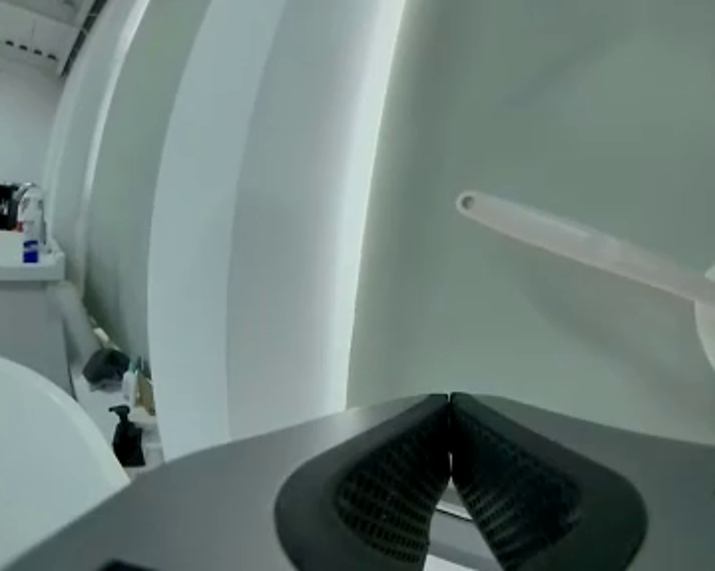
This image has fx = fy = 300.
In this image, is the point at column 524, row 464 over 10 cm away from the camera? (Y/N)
N.
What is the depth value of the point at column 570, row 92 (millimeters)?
179 mm.
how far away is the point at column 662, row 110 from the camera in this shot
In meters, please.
0.137 m.
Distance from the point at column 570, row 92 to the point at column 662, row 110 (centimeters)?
8.4 cm.
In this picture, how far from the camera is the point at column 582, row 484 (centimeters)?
4.7 cm.
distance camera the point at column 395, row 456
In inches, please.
3.2 in.
